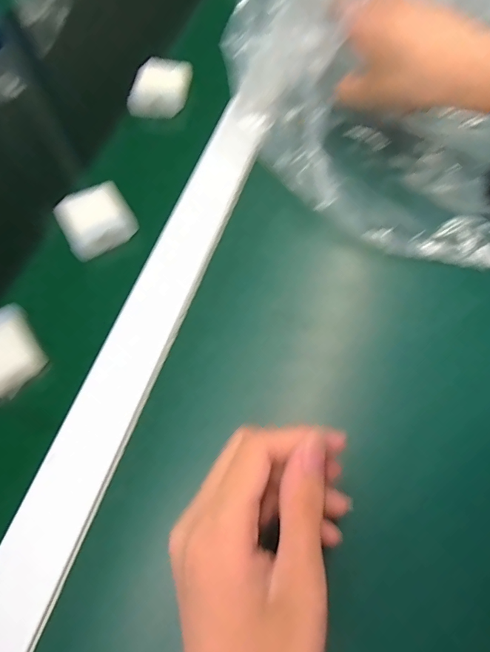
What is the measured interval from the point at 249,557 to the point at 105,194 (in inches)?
10.86

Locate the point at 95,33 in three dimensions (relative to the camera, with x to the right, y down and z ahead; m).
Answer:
(-0.431, -0.848, 1.256)

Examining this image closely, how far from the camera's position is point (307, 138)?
1.017 ft

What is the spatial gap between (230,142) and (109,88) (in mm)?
1240

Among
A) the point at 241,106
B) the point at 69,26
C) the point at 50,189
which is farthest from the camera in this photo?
the point at 69,26

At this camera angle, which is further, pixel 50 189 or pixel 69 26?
pixel 69 26

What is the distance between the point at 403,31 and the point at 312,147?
0.090 metres

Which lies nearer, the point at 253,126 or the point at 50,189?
the point at 253,126

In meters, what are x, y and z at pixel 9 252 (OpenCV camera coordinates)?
(-0.303, -0.095, 0.565)

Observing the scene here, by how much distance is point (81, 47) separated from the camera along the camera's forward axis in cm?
125.7

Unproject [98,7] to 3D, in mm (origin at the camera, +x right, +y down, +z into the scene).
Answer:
(-413, -900, 1220)

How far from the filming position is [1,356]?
11.25 inches

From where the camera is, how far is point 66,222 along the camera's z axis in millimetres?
328

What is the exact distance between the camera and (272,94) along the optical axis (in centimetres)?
31.4

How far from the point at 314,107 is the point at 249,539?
0.921ft

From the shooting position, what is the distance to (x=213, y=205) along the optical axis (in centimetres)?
33.7

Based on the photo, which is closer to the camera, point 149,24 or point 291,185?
point 291,185

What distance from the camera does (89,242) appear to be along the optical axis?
1.063 ft

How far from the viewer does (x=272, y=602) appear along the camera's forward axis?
0.548ft

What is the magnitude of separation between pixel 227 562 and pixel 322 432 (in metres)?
0.073

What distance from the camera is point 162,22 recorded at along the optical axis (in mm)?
1298

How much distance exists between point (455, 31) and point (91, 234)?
0.283m

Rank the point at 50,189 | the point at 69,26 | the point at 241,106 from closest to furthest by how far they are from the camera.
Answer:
the point at 241,106, the point at 50,189, the point at 69,26
